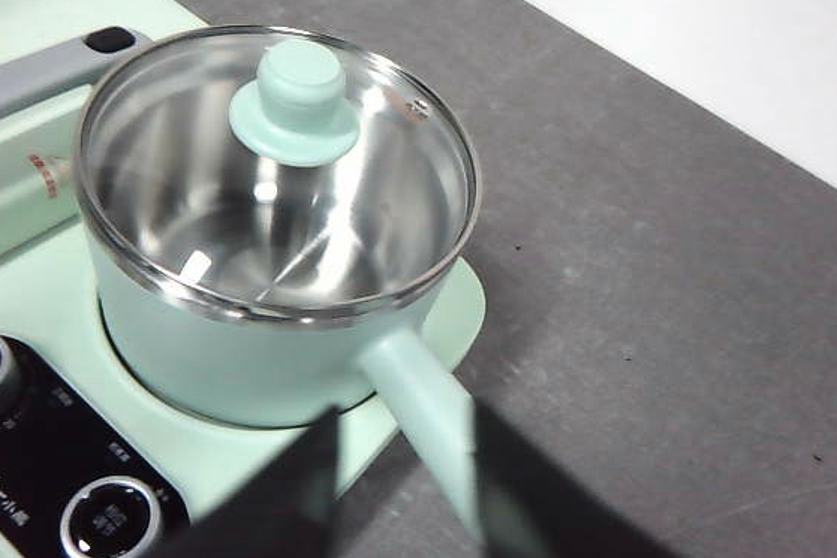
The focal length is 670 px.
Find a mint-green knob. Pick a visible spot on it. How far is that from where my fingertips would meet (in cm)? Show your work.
Where the fingertips would meet: pixel (409, 424), depth ≈ 12.3 cm
Mint-green knob: pixel (294, 115), depth ≈ 24.0 cm
Ahead = object depth − fingertip depth = 24.0 − 12.3 = 11.7 cm
Right of the fingertips ≈ -4.0 cm
Down from the fingertips ≈ -8.2 cm
Distance = √(ahead² + right² + down²) = √(11.7² + (-4.0)² + (-8.2)²) = 14.8 cm
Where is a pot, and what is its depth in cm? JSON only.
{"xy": [288, 156], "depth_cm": 24.4}
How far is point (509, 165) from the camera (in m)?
0.53
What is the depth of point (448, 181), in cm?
28.7
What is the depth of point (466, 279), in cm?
37.2
